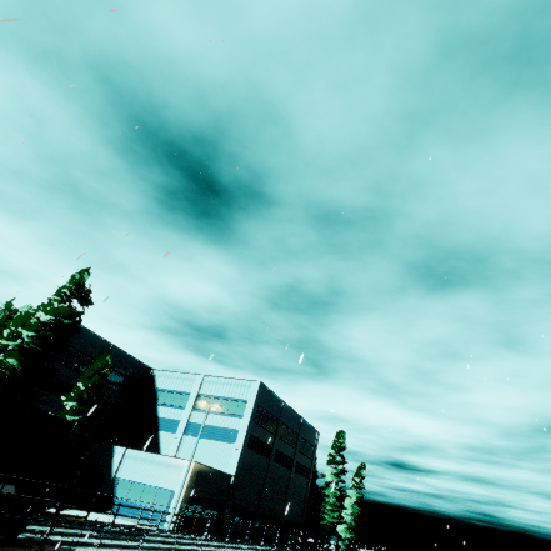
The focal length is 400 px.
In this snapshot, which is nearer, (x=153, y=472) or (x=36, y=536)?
(x=36, y=536)

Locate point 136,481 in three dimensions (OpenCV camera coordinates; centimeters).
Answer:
(-1222, 1862, 4019)

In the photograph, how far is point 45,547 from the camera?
16.9 m

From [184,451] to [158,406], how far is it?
287 inches

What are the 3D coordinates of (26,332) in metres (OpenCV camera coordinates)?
(-15.59, 3.49, 28.08)

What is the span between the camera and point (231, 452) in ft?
153

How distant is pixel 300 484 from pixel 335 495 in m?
22.2

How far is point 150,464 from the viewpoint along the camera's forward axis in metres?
40.6

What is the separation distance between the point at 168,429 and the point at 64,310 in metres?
27.4

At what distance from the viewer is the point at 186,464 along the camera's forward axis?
38.9m

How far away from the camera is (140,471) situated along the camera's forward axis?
40.6 meters

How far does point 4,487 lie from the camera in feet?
51.3

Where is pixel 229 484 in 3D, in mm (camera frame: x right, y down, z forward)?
(-4305, 21388, 44395)

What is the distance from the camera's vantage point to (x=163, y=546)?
25.1 meters

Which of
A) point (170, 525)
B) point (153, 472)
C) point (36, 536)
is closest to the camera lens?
point (36, 536)

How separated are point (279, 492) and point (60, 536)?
1549 inches

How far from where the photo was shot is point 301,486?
6221 centimetres

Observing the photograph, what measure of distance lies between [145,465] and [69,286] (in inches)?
787

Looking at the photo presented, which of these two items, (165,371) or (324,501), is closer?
(165,371)

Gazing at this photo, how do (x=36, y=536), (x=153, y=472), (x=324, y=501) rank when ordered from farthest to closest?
1. (x=324, y=501)
2. (x=153, y=472)
3. (x=36, y=536)

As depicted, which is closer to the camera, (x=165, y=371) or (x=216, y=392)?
(x=216, y=392)

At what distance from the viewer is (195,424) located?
5012 centimetres

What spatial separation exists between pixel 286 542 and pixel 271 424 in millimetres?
16603
